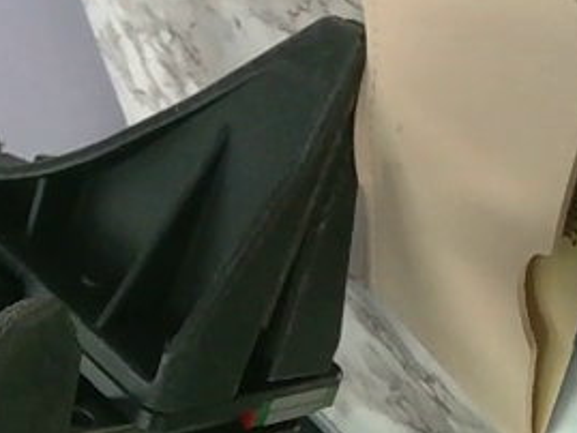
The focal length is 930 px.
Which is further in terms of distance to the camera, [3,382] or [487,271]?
[487,271]

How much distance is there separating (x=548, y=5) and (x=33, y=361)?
87 millimetres

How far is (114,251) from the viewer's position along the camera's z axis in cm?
21.0

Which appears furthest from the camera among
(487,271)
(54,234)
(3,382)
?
(54,234)

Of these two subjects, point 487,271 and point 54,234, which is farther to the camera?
point 54,234

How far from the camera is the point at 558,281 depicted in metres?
0.147

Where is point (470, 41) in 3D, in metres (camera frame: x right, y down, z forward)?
(0.028, -0.027, 0.142)

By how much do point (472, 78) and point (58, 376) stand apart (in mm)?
79

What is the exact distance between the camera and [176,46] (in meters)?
0.345

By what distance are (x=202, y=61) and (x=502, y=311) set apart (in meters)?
0.185

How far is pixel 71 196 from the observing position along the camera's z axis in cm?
21.8

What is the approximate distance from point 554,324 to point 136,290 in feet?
0.281

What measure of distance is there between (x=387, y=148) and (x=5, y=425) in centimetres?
8.9

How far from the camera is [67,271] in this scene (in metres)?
0.211

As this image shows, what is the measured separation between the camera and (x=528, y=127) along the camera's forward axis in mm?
136

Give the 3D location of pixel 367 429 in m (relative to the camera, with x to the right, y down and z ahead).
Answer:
(0.028, 0.073, 0.319)

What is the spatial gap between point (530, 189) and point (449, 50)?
0.027 metres

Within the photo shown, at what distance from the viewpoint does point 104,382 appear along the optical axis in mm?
189

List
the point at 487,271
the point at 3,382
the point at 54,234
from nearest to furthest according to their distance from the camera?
the point at 3,382 → the point at 487,271 → the point at 54,234

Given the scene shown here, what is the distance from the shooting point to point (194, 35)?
1.042 feet

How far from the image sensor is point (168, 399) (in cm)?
18.0

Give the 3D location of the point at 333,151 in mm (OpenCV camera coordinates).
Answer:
(9, -13, 181)
